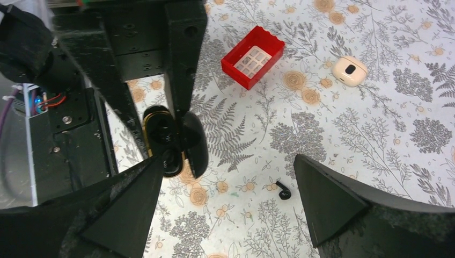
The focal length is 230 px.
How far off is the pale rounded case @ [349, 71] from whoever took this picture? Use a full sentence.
From the look of it, the pale rounded case @ [349, 71] is 15.0in from the camera.
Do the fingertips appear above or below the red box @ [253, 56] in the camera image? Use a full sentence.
The fingertips appear below the red box @ [253, 56] in the camera image.
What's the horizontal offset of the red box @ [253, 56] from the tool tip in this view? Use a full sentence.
The left/right gap between the gripper fingers and the red box @ [253, 56] measures 1.7in to the right.
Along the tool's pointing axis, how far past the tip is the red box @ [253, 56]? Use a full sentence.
Moving straight along its axis, the tool tip reaches the level of the red box @ [253, 56] after 11.7in.
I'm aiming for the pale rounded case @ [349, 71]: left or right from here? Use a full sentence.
Measured against the claw, the pale rounded case @ [349, 71] lies right.
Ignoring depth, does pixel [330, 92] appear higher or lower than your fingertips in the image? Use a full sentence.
Pixel [330, 92] is higher in the image.
